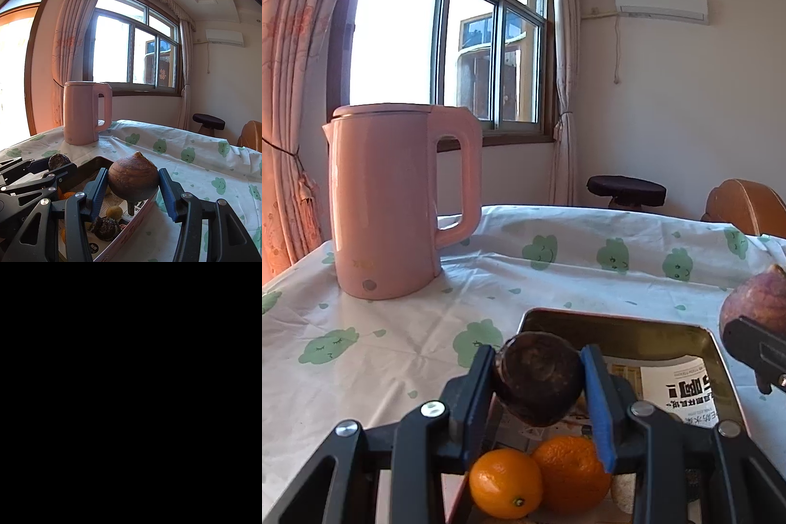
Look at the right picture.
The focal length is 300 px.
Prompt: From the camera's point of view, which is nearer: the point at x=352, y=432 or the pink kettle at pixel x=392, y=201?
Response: point at x=352, y=432

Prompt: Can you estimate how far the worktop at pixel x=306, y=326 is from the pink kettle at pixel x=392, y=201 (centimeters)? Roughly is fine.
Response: 17

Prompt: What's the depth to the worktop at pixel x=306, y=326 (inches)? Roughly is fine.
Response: 10

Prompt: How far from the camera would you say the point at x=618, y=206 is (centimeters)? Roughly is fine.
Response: 203

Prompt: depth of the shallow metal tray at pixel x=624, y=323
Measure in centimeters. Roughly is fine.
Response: 21

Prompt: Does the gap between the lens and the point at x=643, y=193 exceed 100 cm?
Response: Yes.

